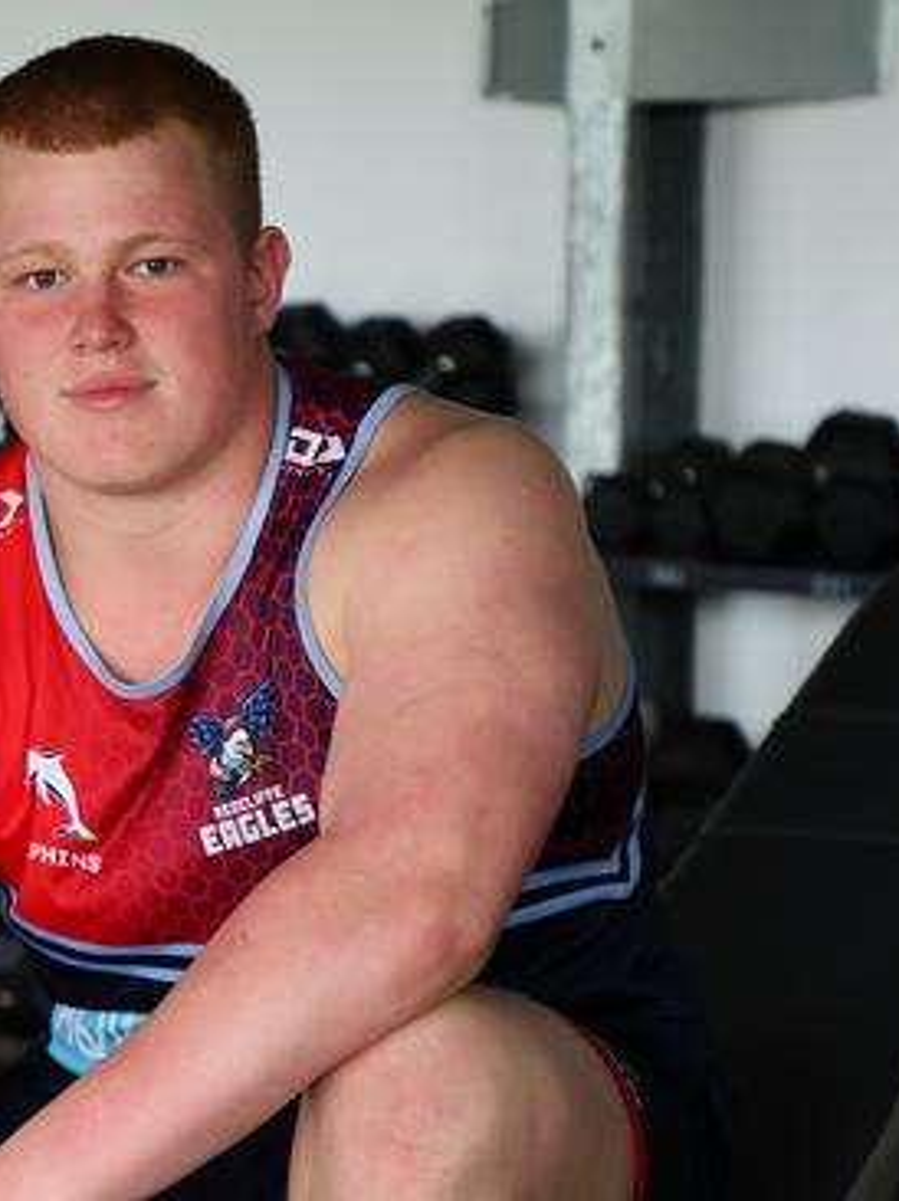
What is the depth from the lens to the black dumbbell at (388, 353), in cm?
334.8
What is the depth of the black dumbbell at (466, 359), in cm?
330.1
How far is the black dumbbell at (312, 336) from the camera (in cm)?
338.7
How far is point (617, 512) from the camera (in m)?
3.068
